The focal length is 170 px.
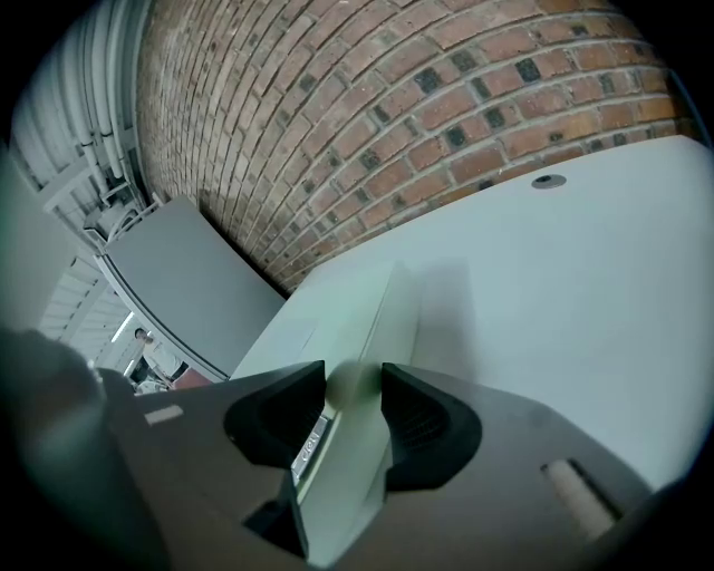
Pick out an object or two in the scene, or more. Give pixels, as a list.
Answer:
- brick wall [446, 100]

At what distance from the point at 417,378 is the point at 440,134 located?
0.389 meters

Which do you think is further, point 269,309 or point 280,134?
point 269,309

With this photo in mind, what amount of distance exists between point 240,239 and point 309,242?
0.505 metres

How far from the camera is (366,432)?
8.9cm

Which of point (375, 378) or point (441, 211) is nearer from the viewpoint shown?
point (375, 378)

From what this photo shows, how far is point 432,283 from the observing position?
19.8 centimetres

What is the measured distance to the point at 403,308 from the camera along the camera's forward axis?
0.138 m

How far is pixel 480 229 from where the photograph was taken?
0.200 metres

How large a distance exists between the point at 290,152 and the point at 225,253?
63.9cm

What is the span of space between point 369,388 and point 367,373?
0.011 m

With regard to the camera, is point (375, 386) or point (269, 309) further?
point (269, 309)

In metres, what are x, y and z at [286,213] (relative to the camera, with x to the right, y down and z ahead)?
(-0.245, -0.243, 0.545)

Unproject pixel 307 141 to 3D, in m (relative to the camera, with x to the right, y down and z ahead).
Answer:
(-0.120, -0.352, 0.338)

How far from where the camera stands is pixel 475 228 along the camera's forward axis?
8.23 inches

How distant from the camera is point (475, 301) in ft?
0.462

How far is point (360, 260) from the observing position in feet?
1.350

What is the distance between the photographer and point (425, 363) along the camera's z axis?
13.4 centimetres
